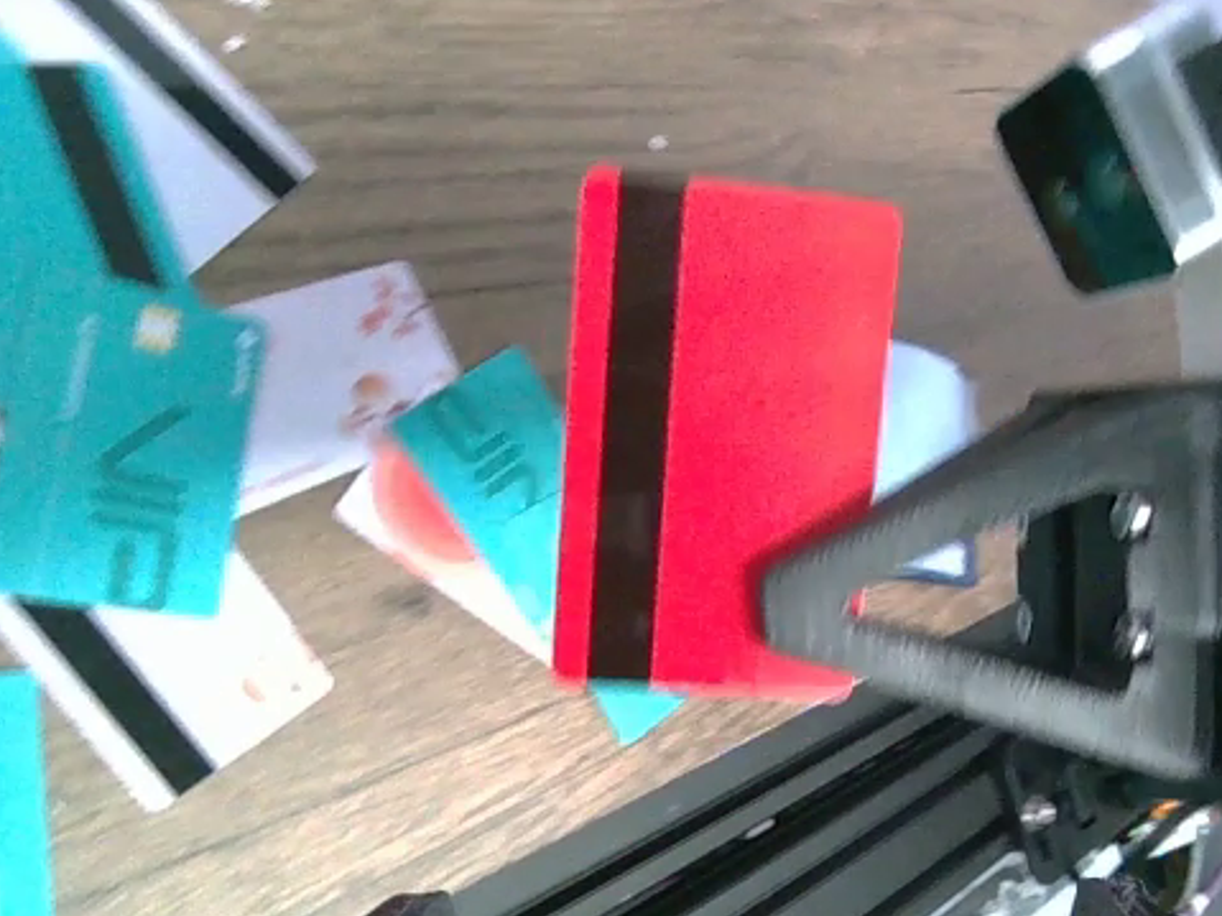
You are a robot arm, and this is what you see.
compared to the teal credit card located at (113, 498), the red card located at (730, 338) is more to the right in this shot.
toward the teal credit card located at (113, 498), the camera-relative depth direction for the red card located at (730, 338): farther
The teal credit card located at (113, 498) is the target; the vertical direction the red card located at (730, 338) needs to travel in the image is down.
